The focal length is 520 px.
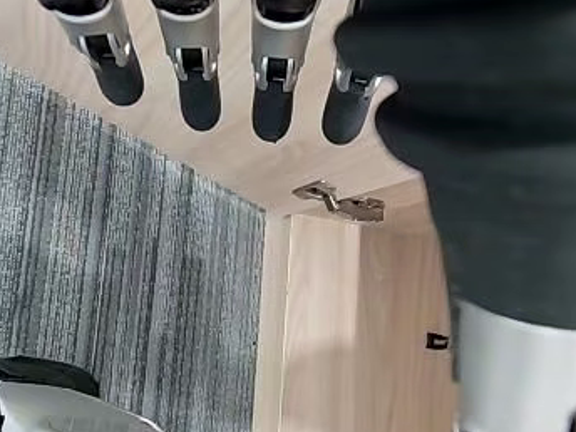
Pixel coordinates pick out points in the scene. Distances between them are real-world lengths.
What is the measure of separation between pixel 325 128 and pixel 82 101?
1.420 ft

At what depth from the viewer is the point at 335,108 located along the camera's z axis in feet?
0.55

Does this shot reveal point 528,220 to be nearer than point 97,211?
Yes

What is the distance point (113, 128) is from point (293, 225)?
22.7 cm

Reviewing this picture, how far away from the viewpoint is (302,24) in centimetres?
14.5

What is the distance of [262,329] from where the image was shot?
60.8cm

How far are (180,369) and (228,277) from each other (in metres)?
0.12

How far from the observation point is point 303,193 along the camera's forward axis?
53.2cm

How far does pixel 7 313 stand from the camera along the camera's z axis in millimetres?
491

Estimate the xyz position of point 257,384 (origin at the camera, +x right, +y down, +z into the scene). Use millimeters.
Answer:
(-36, 196, 597)

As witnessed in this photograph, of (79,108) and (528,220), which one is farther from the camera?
(79,108)

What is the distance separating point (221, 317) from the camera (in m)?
0.60

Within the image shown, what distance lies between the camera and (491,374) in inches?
2.64

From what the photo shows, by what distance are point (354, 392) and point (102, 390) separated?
0.918 ft

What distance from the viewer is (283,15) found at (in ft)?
0.46

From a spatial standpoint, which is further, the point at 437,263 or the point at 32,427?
the point at 437,263

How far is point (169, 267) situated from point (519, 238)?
1.802 ft

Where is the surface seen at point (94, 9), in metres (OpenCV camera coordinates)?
(-0.050, -0.053, 0.135)

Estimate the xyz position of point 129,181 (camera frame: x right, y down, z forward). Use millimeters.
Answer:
(-176, -38, 571)

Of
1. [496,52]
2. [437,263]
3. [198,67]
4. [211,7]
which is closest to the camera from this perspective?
[496,52]

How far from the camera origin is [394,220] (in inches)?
21.75

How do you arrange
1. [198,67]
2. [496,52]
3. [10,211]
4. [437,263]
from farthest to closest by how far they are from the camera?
[437,263], [10,211], [198,67], [496,52]

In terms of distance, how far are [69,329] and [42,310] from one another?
1.29 inches
